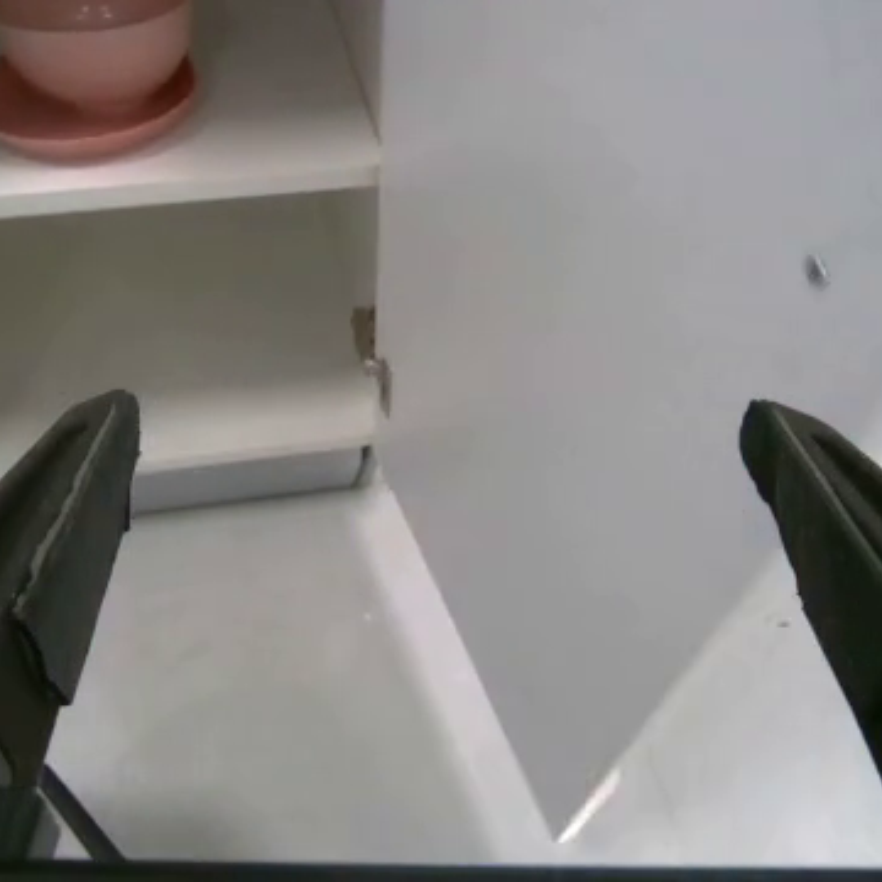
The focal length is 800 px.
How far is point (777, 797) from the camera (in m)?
0.709
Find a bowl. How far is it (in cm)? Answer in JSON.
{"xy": [99, 50], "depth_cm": 55.0}
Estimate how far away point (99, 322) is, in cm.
88.8
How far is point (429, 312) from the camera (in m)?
0.569
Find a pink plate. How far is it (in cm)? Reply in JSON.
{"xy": [42, 126], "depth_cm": 57.9}
